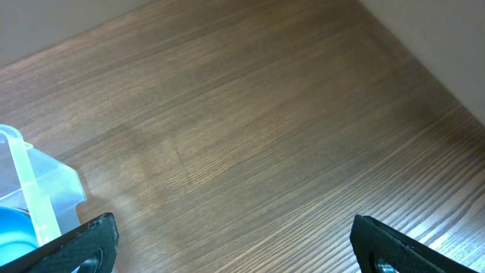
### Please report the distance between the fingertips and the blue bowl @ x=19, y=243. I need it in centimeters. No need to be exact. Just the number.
38

